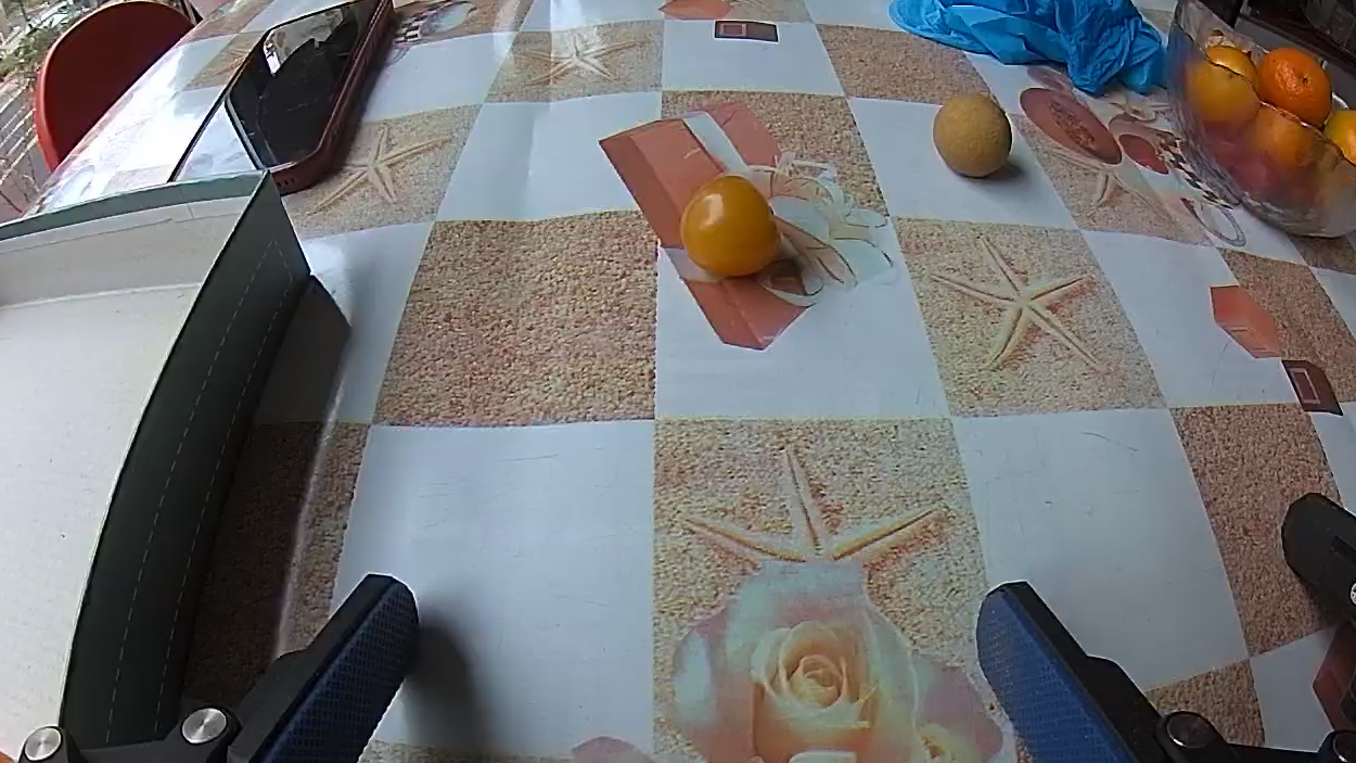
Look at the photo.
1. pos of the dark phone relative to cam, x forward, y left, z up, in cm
(21.3, 15.3, 11.9)
